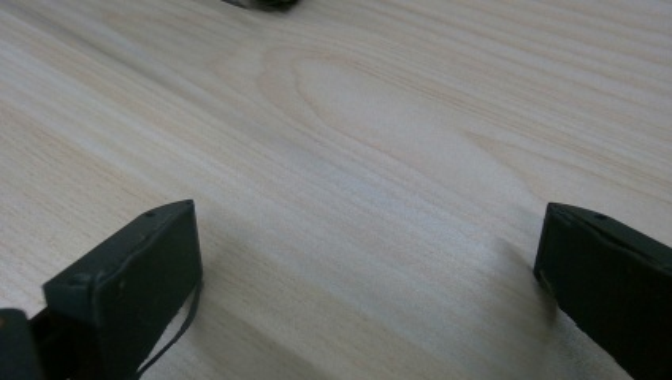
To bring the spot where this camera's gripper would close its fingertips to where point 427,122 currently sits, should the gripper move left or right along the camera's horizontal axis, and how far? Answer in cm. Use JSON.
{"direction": "right", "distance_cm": 2.4}

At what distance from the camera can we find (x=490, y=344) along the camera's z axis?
90 mm

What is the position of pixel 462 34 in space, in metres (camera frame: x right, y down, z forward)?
(0.053, -0.066, 0.144)

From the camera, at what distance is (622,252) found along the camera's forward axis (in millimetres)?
62

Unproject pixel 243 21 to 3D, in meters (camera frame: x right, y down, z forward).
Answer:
(-0.040, -0.072, 0.147)

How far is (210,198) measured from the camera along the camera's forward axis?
0.358 ft

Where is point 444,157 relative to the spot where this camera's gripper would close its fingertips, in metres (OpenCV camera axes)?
(0.028, -0.017, 0.004)

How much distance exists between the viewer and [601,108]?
0.126 meters

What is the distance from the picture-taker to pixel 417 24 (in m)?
0.147

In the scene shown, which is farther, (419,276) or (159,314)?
(419,276)

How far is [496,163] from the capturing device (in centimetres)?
11.5

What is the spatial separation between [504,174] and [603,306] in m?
0.055

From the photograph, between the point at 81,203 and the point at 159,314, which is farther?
the point at 81,203

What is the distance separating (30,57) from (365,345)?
167mm

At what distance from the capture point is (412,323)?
0.092 metres

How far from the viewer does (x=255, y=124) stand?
0.402 feet

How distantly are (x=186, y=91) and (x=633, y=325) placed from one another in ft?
0.469

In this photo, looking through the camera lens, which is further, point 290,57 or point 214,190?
point 290,57

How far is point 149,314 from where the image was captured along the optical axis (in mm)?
64

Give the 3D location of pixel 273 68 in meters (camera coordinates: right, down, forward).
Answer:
(-0.024, -0.047, 0.135)

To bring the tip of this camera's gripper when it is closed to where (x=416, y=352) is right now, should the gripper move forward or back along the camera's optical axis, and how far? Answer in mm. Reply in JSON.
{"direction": "back", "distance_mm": 23}

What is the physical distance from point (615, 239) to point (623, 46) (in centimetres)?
12.2

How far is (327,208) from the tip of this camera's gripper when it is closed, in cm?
1.2

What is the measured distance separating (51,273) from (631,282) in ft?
0.457

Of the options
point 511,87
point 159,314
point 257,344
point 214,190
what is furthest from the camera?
point 511,87

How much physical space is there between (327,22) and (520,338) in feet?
0.443

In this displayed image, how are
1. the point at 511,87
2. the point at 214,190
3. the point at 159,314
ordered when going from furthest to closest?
1. the point at 511,87
2. the point at 214,190
3. the point at 159,314
